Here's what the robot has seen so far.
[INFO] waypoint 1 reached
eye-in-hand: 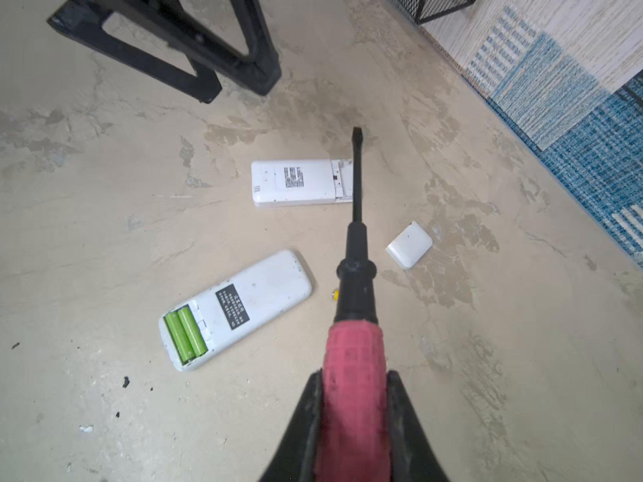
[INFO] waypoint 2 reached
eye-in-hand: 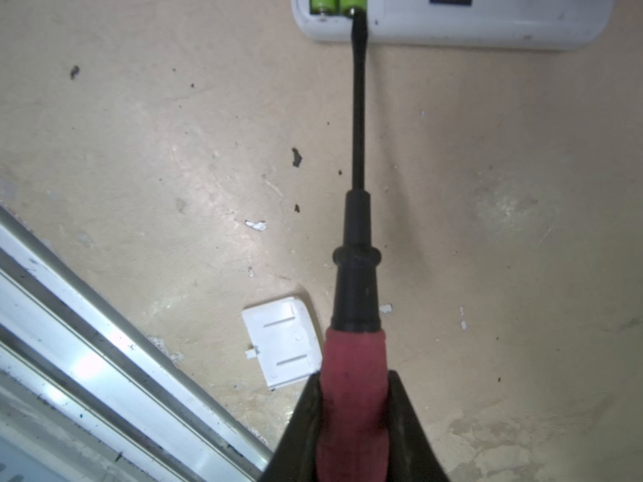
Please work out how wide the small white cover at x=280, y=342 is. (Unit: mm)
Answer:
40
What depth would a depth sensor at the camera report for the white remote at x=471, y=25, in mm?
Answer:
108
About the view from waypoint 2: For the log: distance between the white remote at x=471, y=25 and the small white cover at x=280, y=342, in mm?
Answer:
164
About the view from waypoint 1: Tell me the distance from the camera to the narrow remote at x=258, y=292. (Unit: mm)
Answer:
263
